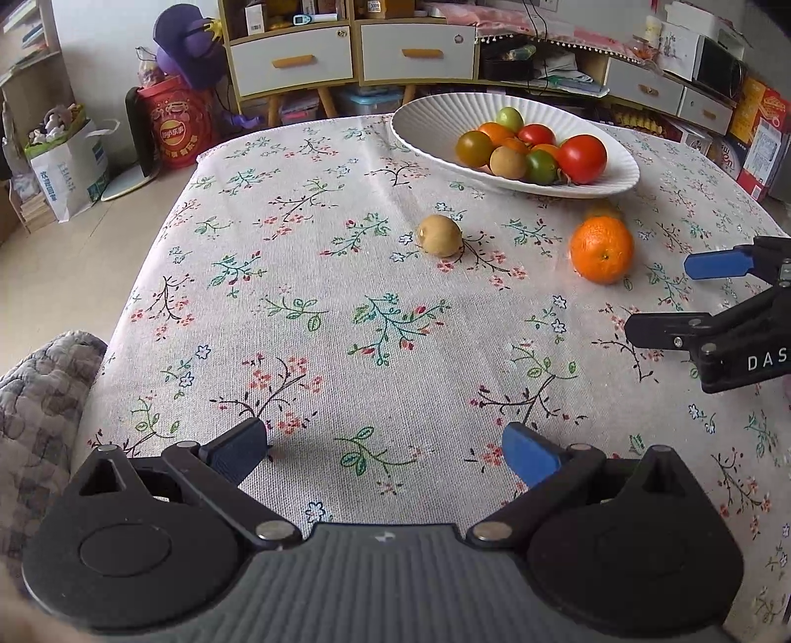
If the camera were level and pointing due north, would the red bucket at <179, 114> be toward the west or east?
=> West.
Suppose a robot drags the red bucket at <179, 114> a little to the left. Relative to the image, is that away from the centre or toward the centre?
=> Away from the centre.
